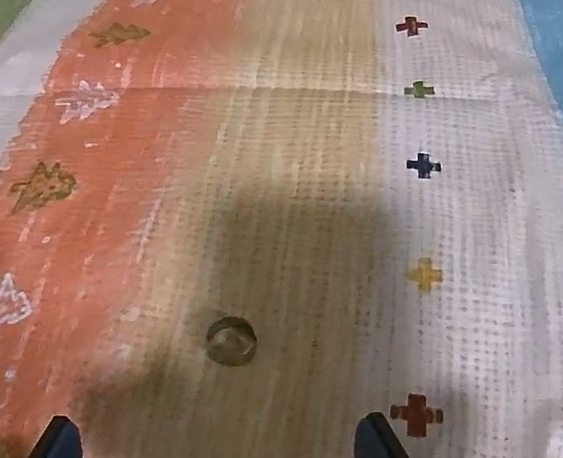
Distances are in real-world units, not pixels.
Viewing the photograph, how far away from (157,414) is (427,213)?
5.60 inches

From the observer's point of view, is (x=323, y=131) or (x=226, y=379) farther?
(x=323, y=131)

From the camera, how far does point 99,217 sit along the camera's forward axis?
0.763 feet

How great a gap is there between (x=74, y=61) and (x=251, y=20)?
0.397 feet

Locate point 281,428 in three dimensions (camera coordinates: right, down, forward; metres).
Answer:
(0.001, 0.071, 0.172)

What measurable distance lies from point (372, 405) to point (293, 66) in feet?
0.634

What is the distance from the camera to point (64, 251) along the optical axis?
0.732 feet

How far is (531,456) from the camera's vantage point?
0.155 meters

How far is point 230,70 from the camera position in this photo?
28.6 cm

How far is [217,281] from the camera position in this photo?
209mm

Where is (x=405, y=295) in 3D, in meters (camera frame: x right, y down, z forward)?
(0.050, 0.026, 0.199)

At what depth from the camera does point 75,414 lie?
0.179 metres

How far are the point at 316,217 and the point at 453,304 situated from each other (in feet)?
0.231

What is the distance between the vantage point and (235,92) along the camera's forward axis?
274 millimetres

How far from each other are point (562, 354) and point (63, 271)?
22.0cm

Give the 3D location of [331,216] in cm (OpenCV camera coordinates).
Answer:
(2.2, -0.6, 22.3)

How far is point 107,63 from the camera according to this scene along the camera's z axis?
0.994 ft

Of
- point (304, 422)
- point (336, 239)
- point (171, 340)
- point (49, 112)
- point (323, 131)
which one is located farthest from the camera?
point (49, 112)

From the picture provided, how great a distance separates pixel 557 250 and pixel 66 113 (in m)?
0.274

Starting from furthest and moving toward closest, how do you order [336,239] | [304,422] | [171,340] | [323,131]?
[323,131]
[336,239]
[171,340]
[304,422]

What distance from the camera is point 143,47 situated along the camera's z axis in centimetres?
31.0

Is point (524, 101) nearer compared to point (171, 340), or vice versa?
point (171, 340)

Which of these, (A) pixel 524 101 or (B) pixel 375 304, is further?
(A) pixel 524 101
